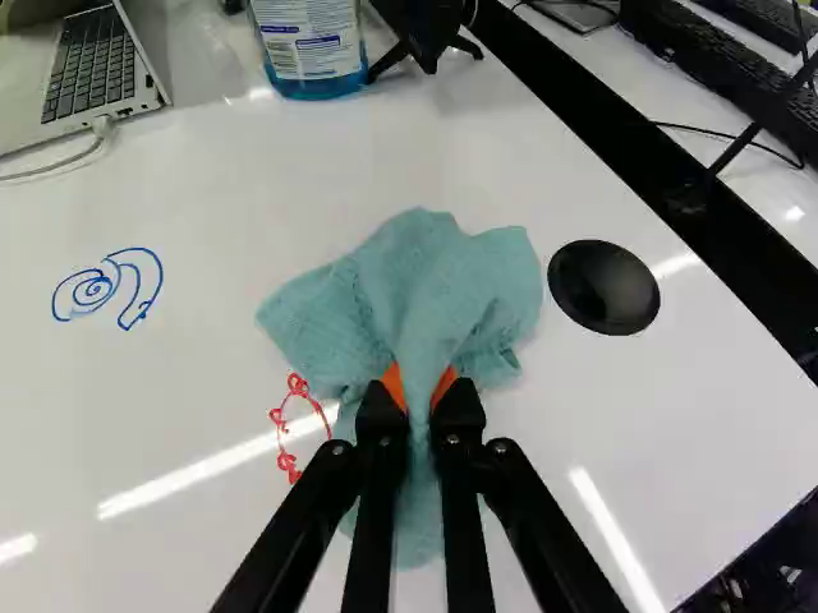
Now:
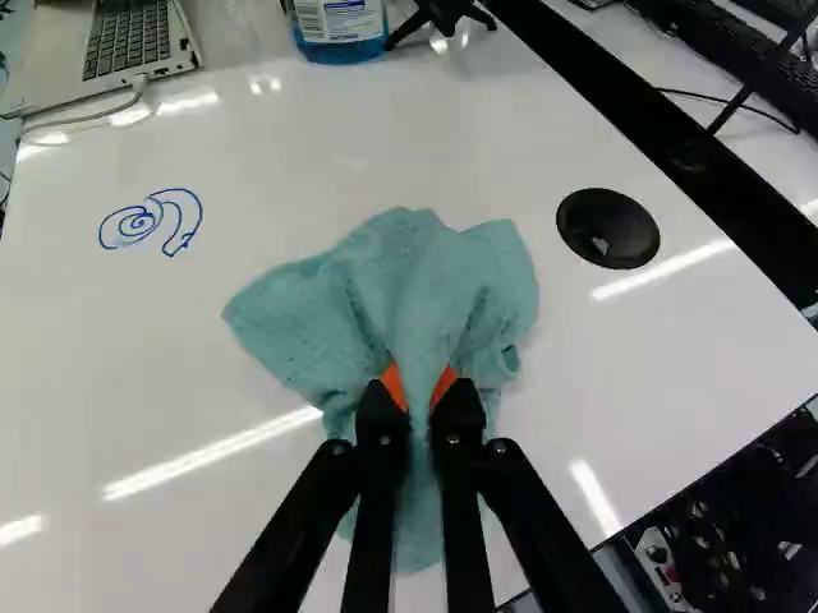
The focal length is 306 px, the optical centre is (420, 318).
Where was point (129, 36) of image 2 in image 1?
[93, 71]
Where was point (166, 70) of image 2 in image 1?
[130, 111]
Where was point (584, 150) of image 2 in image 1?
[577, 194]
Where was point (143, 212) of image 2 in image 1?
[100, 276]
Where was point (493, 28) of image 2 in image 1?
[480, 57]
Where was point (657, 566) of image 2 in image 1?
hidden
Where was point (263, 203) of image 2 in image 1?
[230, 264]
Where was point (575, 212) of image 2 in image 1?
[568, 268]
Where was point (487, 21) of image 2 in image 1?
[473, 49]
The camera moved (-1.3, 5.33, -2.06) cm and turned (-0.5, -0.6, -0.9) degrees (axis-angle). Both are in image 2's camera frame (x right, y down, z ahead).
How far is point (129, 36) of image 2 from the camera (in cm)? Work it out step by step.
In image 1: (93, 71)
Lens distortion: too large to triangulate
Estimated depth ≈ 35.8 cm
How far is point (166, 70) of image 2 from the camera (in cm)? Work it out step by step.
In image 1: (130, 111)
Lens distortion: too large to triangulate
Estimated depth ≈ 33.7 cm
